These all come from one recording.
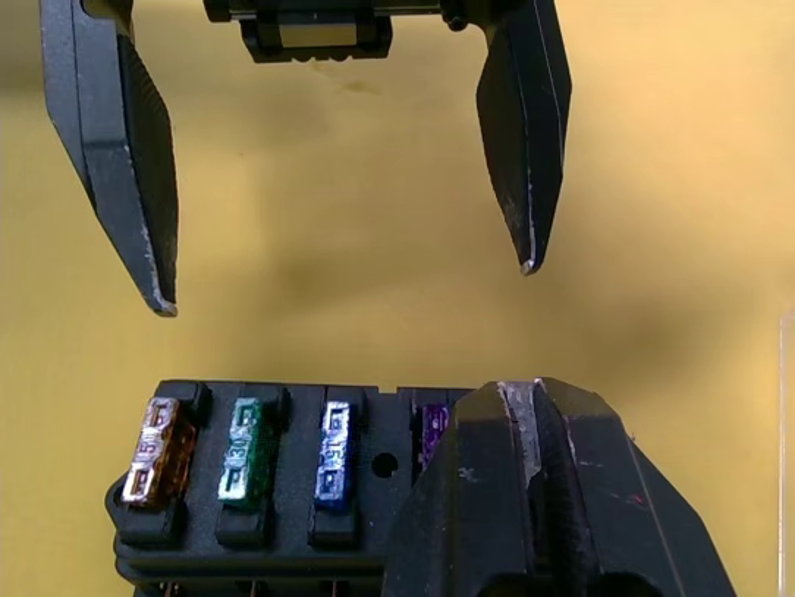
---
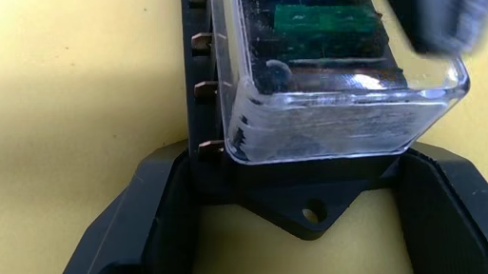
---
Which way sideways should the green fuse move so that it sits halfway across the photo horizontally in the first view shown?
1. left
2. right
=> 2.
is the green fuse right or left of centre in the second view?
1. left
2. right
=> 2.
